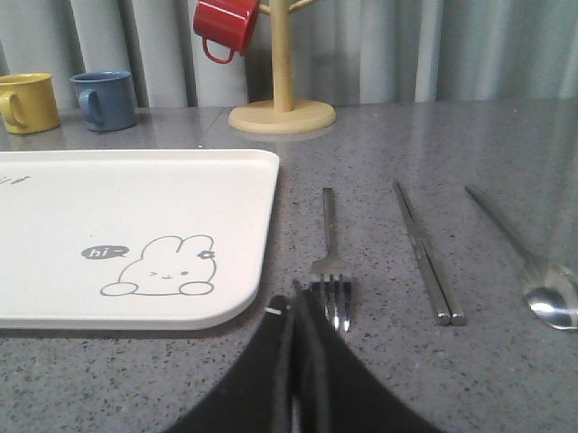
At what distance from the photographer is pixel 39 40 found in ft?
2.21

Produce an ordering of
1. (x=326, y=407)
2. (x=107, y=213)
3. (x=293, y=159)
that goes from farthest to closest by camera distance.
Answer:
(x=293, y=159) > (x=107, y=213) > (x=326, y=407)

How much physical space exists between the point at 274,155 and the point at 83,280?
218 mm

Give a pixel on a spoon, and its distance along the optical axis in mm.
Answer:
[534,270], 273 mm

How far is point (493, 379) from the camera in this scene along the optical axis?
0.20 m

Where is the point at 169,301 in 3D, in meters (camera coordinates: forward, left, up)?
(0.255, 0.067, -0.055)

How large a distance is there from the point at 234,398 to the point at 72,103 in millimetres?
752

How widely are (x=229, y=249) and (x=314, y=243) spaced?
0.06 metres

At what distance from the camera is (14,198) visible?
388 mm

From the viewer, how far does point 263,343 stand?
0.09 metres

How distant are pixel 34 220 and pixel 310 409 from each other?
1.141 feet

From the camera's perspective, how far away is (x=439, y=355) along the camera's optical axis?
21.4cm

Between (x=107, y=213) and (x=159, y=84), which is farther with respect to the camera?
(x=159, y=84)

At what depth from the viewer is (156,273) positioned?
281mm

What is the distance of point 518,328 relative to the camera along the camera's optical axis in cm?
22.9

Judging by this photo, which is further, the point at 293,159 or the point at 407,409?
the point at 293,159

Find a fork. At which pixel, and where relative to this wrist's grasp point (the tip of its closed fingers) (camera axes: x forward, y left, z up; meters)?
[331, 253], offset (0.175, -0.027, 0.001)

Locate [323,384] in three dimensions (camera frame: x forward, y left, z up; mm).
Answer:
(73, -6, -29)

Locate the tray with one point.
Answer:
[135, 226]

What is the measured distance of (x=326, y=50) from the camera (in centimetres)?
66.6
